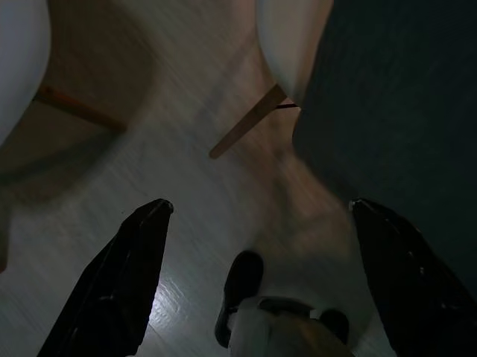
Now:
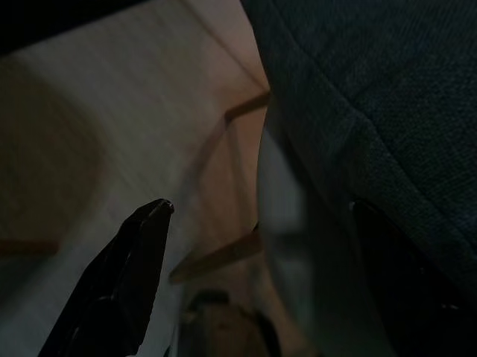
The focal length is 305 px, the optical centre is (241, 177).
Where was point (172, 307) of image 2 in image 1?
[212, 177]
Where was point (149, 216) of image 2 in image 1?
on the gripper
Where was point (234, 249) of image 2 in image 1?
[254, 110]
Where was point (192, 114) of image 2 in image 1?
[228, 22]
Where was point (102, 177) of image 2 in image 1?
[156, 75]
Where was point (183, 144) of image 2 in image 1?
[221, 48]
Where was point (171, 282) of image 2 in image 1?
[211, 157]
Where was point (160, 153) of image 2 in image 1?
[201, 56]
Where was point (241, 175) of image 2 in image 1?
[271, 76]
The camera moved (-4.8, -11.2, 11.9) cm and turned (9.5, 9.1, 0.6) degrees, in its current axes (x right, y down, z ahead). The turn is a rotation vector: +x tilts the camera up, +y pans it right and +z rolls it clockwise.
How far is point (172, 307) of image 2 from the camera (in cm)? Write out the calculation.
Match in image 1: (212, 177)
Lens distortion: small
With the camera's turn undone = (212, 177) rotated by (-9.5, -9.1, -0.6) degrees = (161, 229)
Shift in y = 229 - 307 = -78 px
Pixels from centre = 229 - 177 = 52 px
Depth = (focal length · move down - pixels from centre · move ahead) / shift = (305 · (-11.2) - 52 · 11.9) / (-78) = (-3416 - 618.8) / (-78) = -4034.8 / (-78) = 51.7 cm
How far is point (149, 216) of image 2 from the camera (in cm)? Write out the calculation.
Match in image 1: it moves with the camera, so can't triangulate
Estimated depth ≈ 9.0 cm
